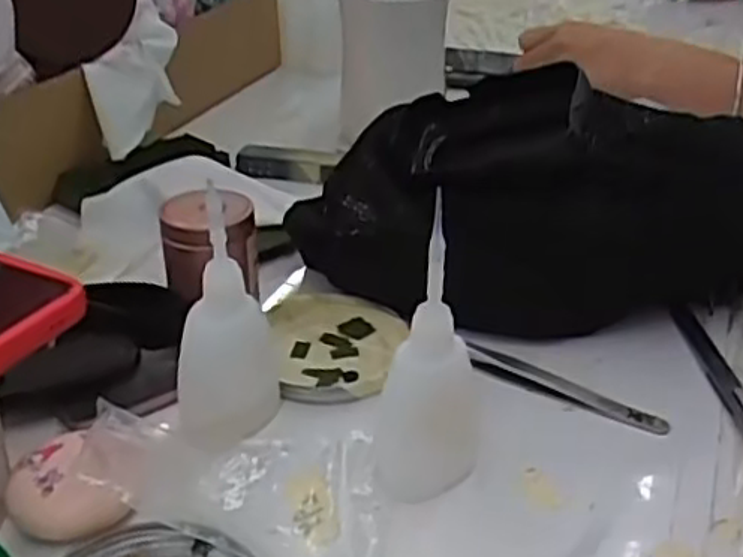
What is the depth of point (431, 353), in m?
0.338
